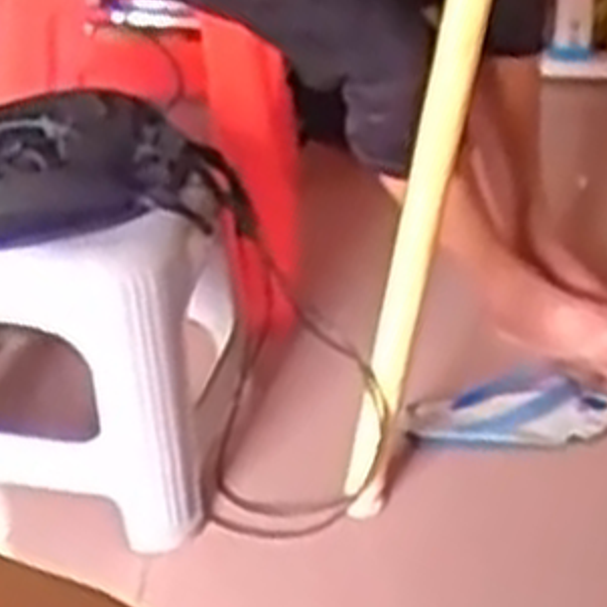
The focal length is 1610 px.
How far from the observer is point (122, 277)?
1.452 m

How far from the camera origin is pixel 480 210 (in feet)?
5.955

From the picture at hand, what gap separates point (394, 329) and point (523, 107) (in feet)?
1.181

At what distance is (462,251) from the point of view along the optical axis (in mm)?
1822

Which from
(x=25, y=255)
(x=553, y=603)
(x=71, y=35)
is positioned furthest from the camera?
(x=71, y=35)

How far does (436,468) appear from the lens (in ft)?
5.644

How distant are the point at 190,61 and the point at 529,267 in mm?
452

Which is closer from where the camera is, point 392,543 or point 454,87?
point 454,87

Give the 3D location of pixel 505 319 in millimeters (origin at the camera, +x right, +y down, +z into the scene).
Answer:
(229, 18, 1820)

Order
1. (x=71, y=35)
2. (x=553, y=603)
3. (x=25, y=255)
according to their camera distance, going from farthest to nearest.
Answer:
(x=71, y=35)
(x=553, y=603)
(x=25, y=255)

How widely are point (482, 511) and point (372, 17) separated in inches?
21.25

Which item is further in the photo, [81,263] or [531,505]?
[531,505]

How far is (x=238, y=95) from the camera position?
5.837 ft

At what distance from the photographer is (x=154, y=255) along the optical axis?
1.497 metres

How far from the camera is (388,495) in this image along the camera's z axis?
167.0 centimetres

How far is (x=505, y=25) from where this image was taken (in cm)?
202.5

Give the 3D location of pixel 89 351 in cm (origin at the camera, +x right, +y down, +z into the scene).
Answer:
(-19.4, 4.4, 148.8)

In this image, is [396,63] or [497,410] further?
[497,410]

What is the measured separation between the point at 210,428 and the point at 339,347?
8.45 inches

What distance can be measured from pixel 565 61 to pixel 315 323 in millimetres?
1031

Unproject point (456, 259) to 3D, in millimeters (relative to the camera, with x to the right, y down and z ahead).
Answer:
(175, -50, 1826)

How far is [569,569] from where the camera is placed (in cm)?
166.4

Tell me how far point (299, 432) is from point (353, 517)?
0.339ft
